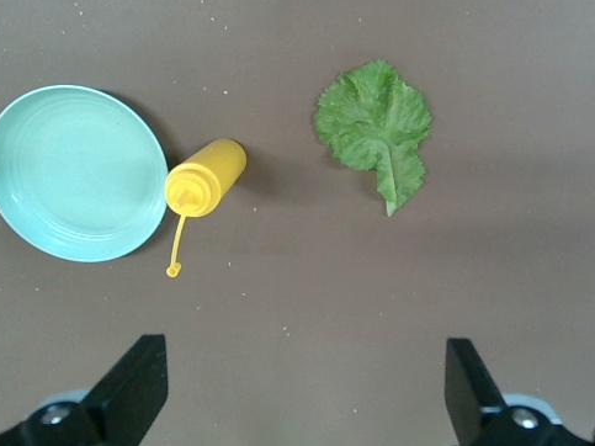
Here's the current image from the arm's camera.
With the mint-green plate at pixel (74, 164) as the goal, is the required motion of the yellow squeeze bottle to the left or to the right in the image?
left
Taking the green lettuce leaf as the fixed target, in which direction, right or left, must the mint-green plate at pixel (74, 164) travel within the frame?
right
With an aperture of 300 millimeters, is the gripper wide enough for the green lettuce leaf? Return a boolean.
true
